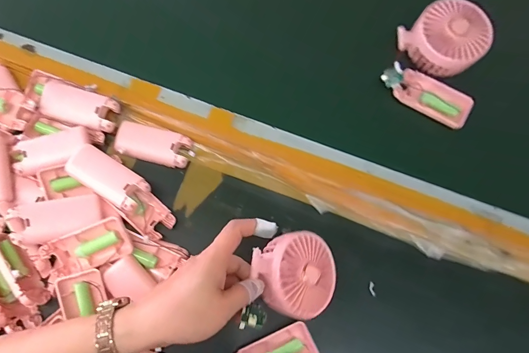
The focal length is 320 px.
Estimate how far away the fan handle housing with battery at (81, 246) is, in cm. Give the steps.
Opposite edges: (53, 267), (129, 236)
Physical size ≈ 9.2 cm
Size in the image = √((129 - 53)² + (267 - 236)²) = 82 px
Distance from the camera = focal length · physical size / size in the image = 320 · 9.2 / 82 = 35.9 cm
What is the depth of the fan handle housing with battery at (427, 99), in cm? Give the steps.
Opposite edges: (382, 73), (469, 116)
Physical size ≈ 12.5 cm
Size in the image = √((469 - 382)² + (116 - 73)²) = 97 px
Distance from the camera = focal length · physical size / size in the image = 320 · 12.5 / 97 = 41.2 cm
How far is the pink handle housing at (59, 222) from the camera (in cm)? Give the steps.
Opposite edges: (18, 233), (101, 219)
Physical size ≈ 9.3 cm
Size in the image = √((101 - 18)² + (233 - 219)²) = 84 px
Distance from the camera = focal length · physical size / size in the image = 320 · 9.3 / 84 = 35.4 cm
